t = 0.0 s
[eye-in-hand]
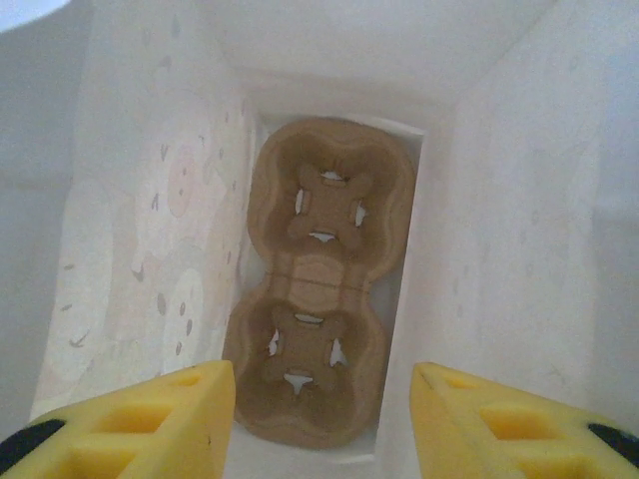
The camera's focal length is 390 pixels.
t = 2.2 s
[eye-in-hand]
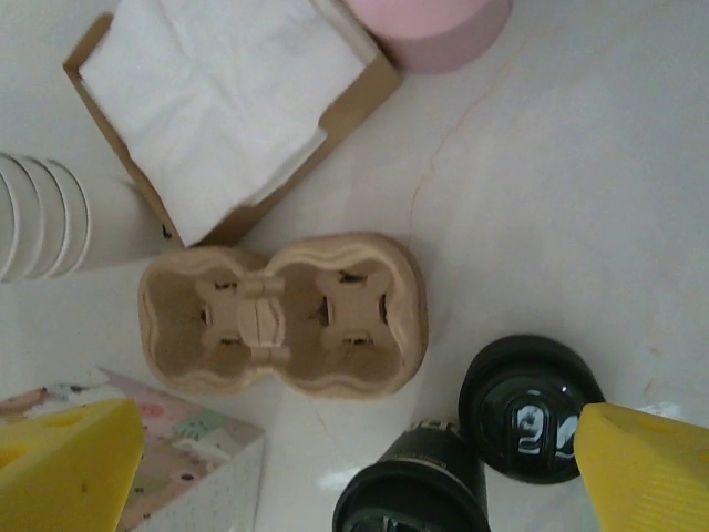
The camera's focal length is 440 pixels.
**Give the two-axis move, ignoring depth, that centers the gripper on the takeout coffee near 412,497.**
The horizontal and vertical correction to target the takeout coffee near 412,497 is 2.8 cm right and 12.8 cm down.

